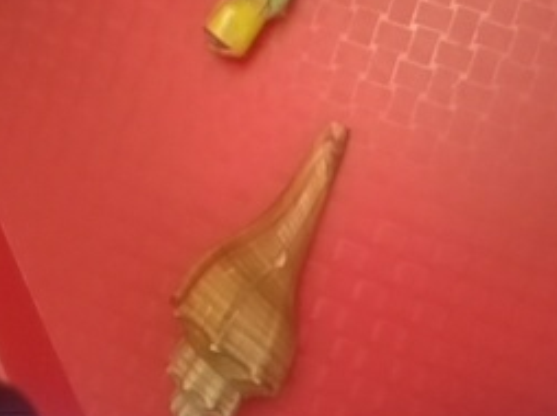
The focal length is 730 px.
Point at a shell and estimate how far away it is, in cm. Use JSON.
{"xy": [235, 307], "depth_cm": 16.5}
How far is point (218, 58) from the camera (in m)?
0.194
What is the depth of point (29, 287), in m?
0.197
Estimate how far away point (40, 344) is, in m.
0.193
